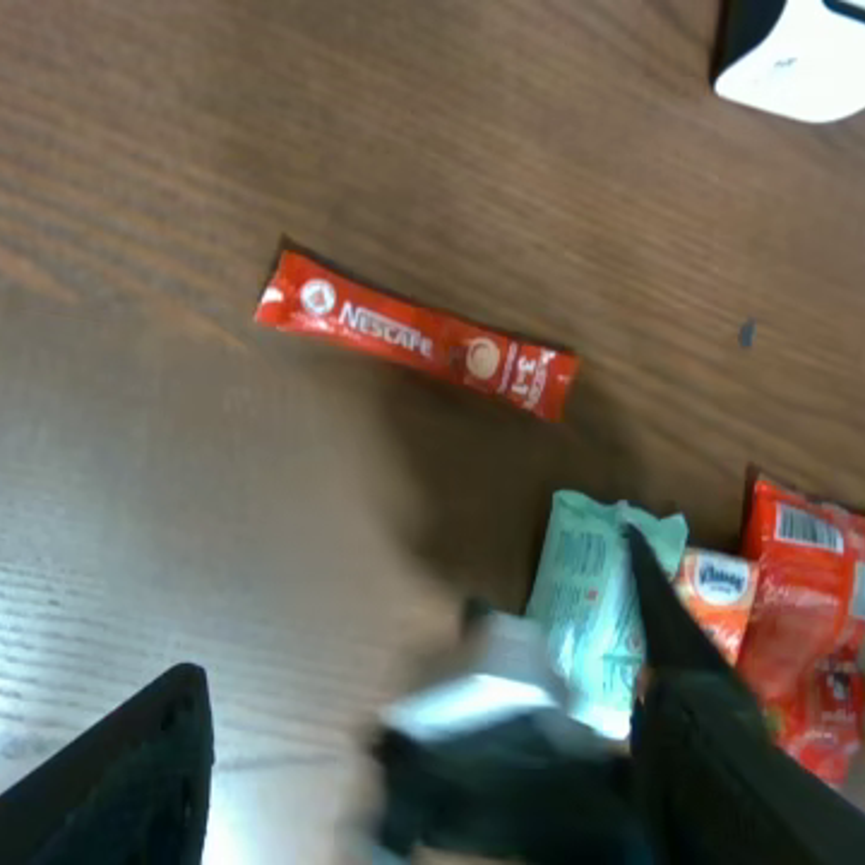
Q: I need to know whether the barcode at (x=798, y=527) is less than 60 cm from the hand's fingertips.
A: Yes
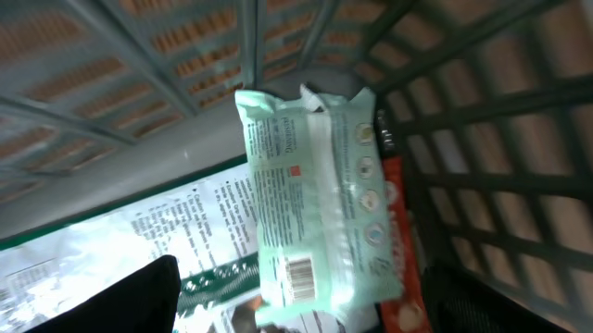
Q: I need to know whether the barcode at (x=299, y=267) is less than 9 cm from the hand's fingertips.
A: Yes
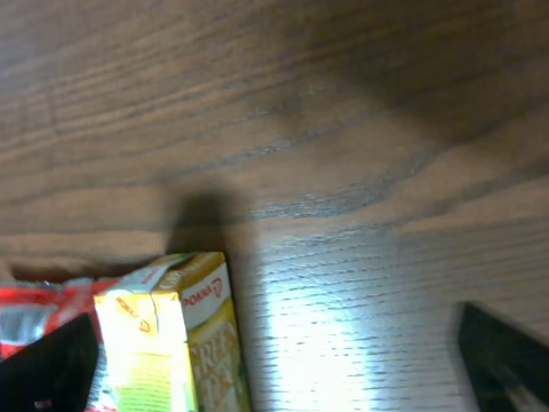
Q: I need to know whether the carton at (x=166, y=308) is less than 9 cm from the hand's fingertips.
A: Yes
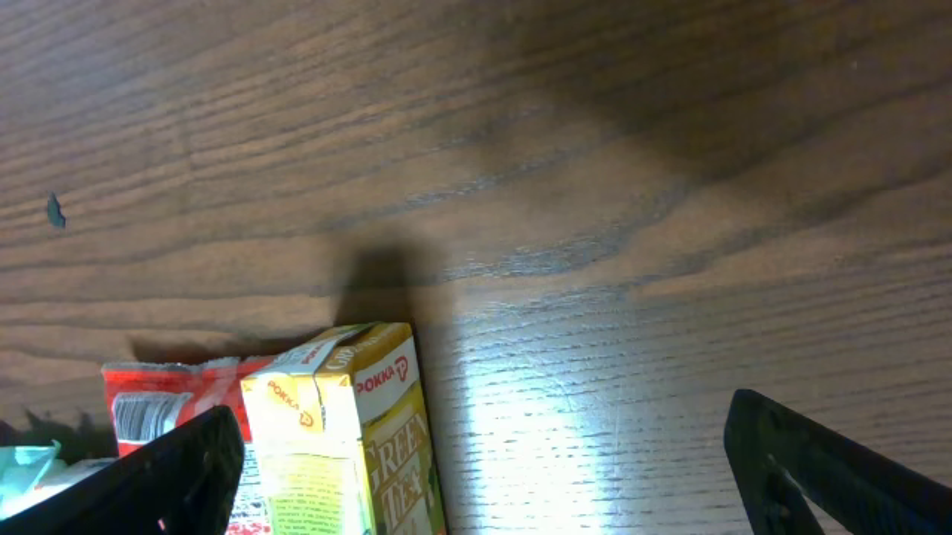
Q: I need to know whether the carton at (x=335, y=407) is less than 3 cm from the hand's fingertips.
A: No
